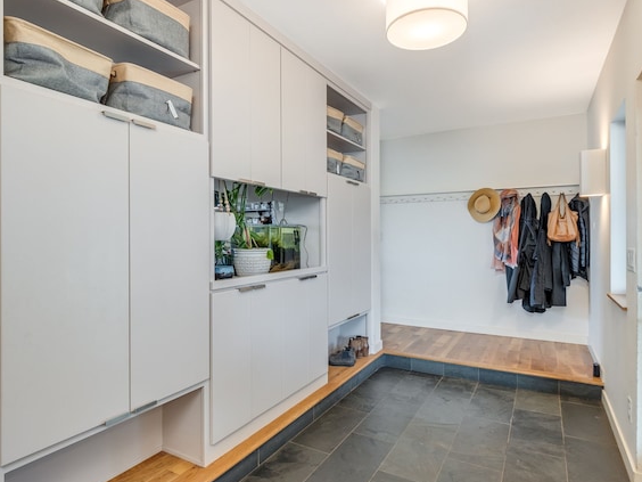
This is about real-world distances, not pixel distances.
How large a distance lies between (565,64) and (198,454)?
3514 millimetres

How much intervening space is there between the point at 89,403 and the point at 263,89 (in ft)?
5.91

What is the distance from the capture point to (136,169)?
155cm

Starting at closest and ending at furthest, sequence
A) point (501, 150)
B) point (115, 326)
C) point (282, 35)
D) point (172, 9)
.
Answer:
point (115, 326) → point (172, 9) → point (282, 35) → point (501, 150)

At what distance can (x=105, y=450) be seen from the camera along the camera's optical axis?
1.75 meters

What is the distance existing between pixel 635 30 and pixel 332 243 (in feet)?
6.84

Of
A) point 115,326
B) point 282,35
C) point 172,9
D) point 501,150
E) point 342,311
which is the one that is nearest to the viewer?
point 115,326

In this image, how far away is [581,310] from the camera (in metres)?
3.89

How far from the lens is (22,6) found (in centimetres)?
143

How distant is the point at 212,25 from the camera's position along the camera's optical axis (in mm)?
1923

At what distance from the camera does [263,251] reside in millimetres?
2256

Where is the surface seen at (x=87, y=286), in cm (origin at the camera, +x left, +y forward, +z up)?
(85, 138, -17)

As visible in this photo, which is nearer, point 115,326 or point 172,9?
point 115,326

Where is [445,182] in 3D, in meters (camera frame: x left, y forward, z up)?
(-1.51, 4.60, 0.70)

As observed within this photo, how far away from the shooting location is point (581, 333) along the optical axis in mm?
3875

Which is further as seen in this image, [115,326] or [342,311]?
[342,311]

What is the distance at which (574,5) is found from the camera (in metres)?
2.13

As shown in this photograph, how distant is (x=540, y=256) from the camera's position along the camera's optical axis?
3820 millimetres

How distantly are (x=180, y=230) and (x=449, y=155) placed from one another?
3.70 m

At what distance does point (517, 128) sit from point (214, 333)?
3959 mm

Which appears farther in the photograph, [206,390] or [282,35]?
[282,35]

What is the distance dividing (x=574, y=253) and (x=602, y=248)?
935mm

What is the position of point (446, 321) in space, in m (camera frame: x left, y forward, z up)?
(-1.53, 4.57, -0.98)
